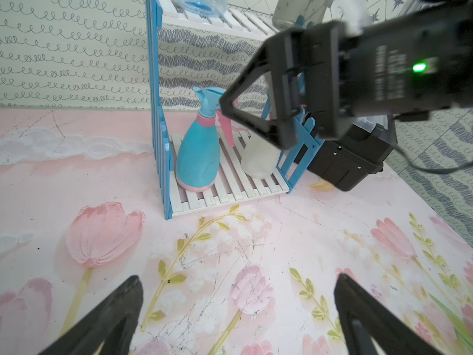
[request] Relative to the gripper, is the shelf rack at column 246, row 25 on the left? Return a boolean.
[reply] false
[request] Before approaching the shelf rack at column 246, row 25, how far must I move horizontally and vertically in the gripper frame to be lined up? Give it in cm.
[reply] right: 1.4 centimetres; up: 14.0 centimetres
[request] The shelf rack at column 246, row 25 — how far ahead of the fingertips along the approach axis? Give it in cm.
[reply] 30.9 centimetres
